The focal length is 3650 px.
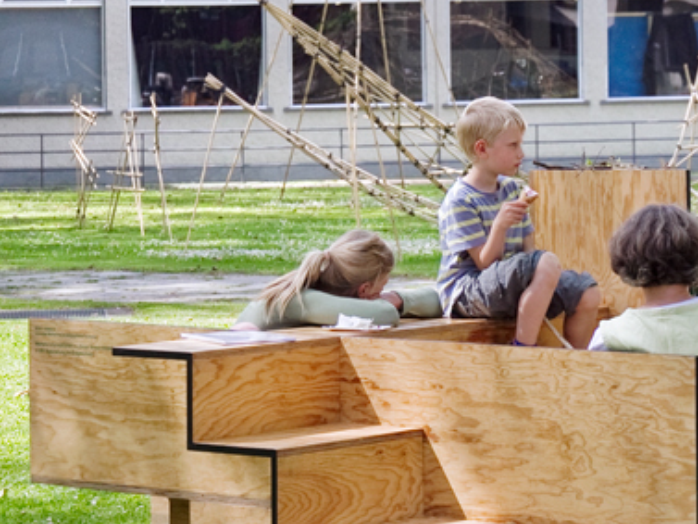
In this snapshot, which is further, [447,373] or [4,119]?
[4,119]

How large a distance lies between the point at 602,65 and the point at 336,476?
6279cm

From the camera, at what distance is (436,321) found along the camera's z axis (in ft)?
38.9

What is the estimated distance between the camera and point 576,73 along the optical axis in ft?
237

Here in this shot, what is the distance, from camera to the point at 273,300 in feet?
37.3

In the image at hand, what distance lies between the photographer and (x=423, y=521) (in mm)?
9839

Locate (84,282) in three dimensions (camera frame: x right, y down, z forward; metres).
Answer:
(-2.20, 0.17, 30.43)

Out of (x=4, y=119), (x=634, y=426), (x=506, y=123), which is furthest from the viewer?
(x=4, y=119)

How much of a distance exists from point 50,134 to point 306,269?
195 feet

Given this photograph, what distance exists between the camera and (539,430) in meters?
9.41

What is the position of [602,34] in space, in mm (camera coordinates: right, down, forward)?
(4982, -4476, 71659)

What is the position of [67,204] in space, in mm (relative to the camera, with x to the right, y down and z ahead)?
(-4149, -845, 54115)

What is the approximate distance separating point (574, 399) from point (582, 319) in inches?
112

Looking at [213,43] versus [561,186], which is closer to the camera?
[561,186]

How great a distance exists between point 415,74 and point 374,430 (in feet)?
203

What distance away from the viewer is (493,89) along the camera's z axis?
234 feet

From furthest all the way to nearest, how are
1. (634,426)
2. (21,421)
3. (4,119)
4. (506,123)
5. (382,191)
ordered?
(4,119) → (382,191) → (21,421) → (506,123) → (634,426)

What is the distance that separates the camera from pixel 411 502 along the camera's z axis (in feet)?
32.6

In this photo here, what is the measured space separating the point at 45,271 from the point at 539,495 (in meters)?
23.7

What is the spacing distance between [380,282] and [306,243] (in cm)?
2591

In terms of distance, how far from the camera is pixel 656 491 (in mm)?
8949

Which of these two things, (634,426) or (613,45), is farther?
(613,45)

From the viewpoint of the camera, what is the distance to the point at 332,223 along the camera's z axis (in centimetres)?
4386
